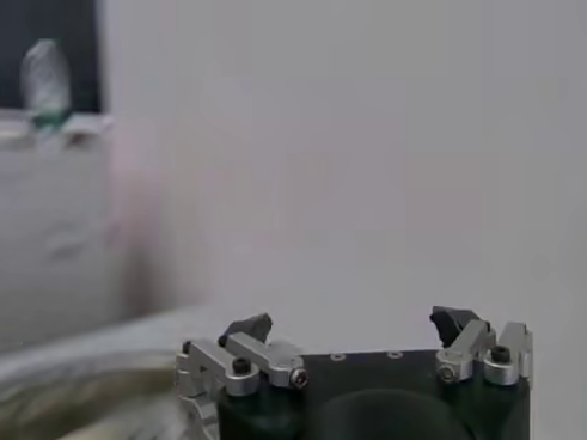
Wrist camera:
> If I'm looking through this camera, how far away is the surface at [19, 163], in centimetres? Answer in JSON.
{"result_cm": 100.0}
> What's the distance from my viewpoint to the surface at [190, 108], in centimetres? Answer in JSON.
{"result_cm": 82.8}
> How far away does the surface at [483, 67] sit from the point where this was shot, in centimetres? Answer in JSON.
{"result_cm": 36.1}
> how far away is the surface at [250, 257] from the camera in this shot
Use centimetres. Answer in JSON.
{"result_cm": 71.4}
> Depth to the surface at [81, 37], please. Use centimetres. Answer in JSON.
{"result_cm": 120.5}
> Depth ordering question: the surface at [448, 240] in front of the surface at [243, 135] relative to the camera? Answer in JSON.
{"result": true}
